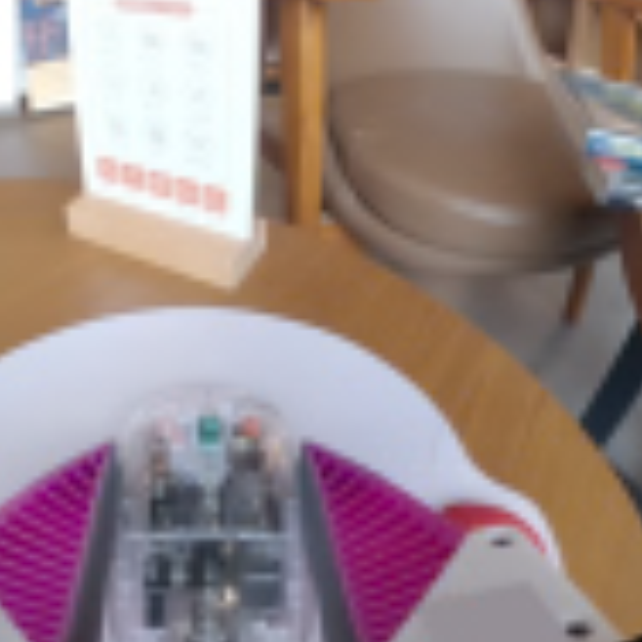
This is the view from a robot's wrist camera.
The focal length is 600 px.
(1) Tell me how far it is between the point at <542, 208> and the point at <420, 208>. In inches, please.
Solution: about 5.4 in
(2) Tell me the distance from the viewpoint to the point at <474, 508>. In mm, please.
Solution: about 204 mm
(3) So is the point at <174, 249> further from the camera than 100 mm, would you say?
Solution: yes
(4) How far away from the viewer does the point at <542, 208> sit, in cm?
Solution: about 60.4 cm
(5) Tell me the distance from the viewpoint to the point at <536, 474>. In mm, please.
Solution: about 232 mm
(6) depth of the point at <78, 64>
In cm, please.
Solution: about 26.2 cm
